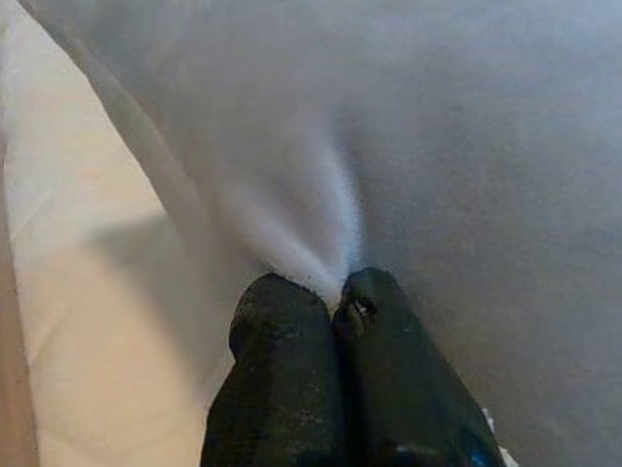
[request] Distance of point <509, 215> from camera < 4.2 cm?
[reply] nope
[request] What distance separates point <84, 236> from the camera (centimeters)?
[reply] 38.1 cm
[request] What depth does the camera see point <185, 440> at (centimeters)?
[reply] 26.6 cm
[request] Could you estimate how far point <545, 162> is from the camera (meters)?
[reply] 0.101 m
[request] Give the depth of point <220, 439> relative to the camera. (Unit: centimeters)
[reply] 6.1 cm
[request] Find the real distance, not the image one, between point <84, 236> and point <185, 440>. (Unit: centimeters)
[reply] 18.1 cm
